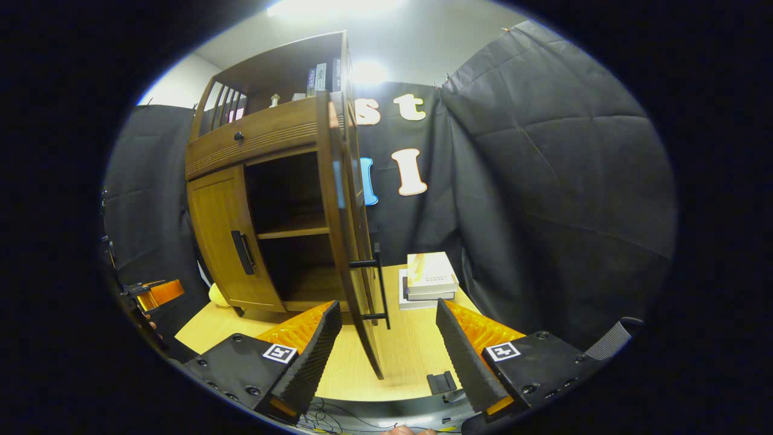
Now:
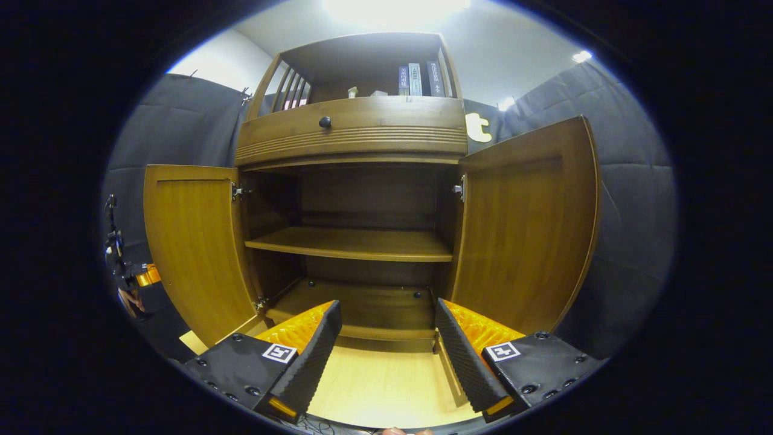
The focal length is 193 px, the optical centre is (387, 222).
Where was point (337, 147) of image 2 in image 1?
[250, 153]
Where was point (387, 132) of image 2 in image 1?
[281, 133]
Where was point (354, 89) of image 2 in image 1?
[276, 96]
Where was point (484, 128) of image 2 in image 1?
[418, 107]
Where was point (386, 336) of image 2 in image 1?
hidden
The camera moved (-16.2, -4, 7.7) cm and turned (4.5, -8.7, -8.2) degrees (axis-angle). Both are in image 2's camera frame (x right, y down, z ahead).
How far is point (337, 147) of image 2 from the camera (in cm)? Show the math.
Same point in image 1: (250, 153)
Lens distortion: too large to triangulate
Depth ≈ 35.8 cm
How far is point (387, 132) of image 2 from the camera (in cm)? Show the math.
Same point in image 1: (281, 133)
Lens distortion: too large to triangulate
Depth ≈ 34.8 cm
